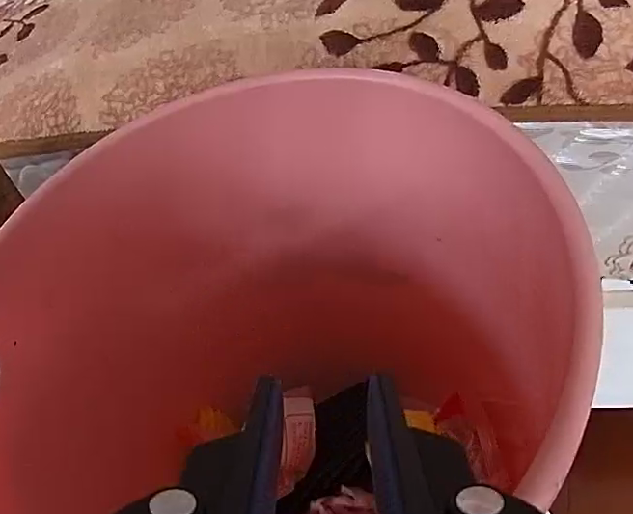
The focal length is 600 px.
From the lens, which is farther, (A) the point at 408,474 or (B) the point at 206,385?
(B) the point at 206,385

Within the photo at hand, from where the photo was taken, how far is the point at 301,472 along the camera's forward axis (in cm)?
30.9

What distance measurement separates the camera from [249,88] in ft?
0.785

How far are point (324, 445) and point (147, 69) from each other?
0.248 m

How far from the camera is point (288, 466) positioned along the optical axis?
0.988 ft

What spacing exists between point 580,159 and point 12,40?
0.458 metres

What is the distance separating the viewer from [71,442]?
0.239 meters

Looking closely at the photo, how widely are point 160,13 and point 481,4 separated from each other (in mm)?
219

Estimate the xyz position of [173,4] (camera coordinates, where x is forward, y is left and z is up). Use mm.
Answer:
(378, 100, 175)

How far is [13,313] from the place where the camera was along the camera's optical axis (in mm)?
222

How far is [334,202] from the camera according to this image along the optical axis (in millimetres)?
271

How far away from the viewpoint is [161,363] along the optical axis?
0.299m

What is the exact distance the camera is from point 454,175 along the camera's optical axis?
0.710 feet

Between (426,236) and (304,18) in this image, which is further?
(304,18)

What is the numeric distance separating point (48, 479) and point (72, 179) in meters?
0.126

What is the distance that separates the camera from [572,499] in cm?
54.9

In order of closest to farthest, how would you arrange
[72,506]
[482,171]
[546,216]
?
[546,216] → [482,171] → [72,506]

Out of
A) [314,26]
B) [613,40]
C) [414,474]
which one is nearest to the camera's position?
[414,474]

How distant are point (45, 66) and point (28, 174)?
0.266ft

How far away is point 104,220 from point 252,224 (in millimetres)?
71

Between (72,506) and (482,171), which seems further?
(72,506)

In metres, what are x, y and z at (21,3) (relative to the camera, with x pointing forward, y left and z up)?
(0.505, 0.297, 0.252)

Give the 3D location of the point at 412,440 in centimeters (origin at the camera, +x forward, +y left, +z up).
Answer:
(9.7, -1.6, -3.1)
